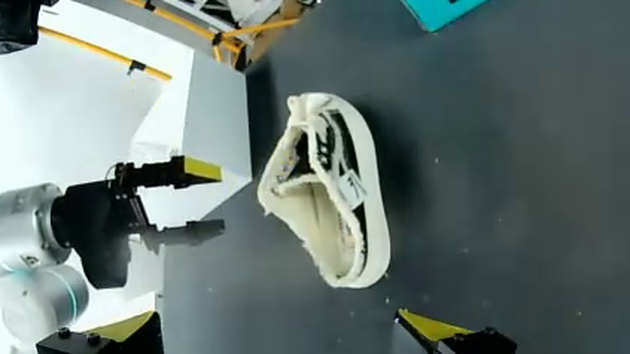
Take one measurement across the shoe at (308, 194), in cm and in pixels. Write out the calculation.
Physical span ≈ 13.2 cm
Endpoints: (260, 203), (379, 183)
Span in pixels = √((379 - 260)² + (203 - 183)²) = 121 px
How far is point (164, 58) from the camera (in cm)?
203.4
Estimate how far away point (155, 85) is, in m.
1.910
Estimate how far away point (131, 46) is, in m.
1.855
